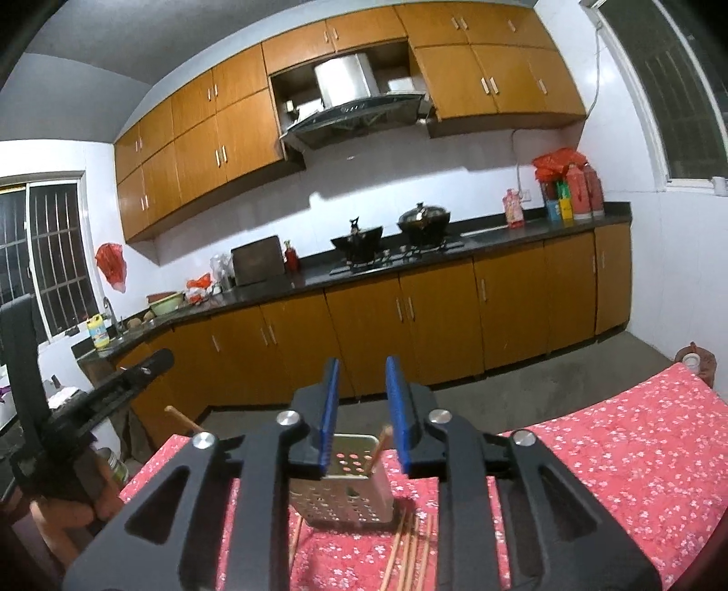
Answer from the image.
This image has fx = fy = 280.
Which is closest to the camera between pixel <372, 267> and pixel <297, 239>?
pixel <372, 267>
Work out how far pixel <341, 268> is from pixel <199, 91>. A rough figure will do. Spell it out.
one hundred sixty-seven centimetres
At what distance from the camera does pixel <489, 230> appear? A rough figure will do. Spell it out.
one hundred sixty-four centimetres
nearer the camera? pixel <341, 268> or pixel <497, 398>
pixel <497, 398>
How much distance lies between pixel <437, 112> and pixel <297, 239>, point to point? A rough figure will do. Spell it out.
one hundred twenty-six centimetres
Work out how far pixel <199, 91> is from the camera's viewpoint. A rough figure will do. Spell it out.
one hundred thirty-one centimetres
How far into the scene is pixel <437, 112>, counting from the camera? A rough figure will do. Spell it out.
one hundred twenty-eight centimetres
